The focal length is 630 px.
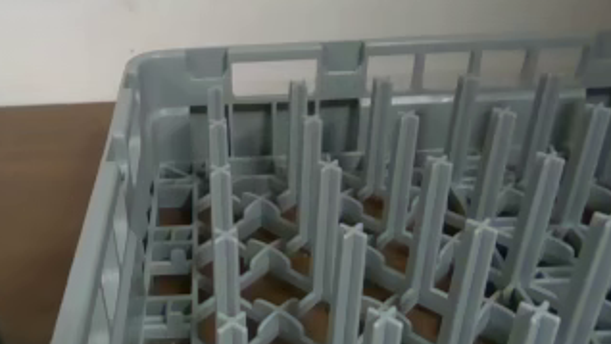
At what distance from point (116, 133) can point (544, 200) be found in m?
0.221

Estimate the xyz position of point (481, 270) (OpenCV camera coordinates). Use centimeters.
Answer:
(7.3, 4.2, 28.5)

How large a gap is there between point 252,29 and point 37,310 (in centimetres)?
35.2

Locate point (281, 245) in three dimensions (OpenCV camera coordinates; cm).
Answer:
(-1.6, 4.4, 38.2)

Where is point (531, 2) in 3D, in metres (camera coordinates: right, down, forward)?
(0.205, -0.158, 0.630)

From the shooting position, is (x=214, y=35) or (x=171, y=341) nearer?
(x=171, y=341)

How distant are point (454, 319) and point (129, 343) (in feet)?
0.489

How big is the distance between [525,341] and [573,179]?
7.78 inches

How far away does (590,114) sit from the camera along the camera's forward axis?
1.257 feet

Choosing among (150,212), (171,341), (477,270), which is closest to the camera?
(477,270)

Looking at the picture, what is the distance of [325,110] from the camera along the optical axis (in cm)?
47.3

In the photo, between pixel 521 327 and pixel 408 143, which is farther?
pixel 408 143

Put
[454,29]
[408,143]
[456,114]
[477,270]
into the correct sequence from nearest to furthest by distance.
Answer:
[477,270]
[408,143]
[456,114]
[454,29]

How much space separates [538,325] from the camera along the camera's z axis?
0.758ft

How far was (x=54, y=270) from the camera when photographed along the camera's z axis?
0.379m

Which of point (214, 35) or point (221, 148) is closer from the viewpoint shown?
point (221, 148)

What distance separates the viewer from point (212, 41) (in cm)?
60.0

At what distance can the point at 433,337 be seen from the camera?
0.342m

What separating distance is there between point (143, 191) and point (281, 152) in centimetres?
12.9

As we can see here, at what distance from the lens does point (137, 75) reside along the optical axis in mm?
400

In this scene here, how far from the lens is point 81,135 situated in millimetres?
549

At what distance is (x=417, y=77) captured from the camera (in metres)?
0.471

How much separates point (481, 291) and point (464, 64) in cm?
24.6
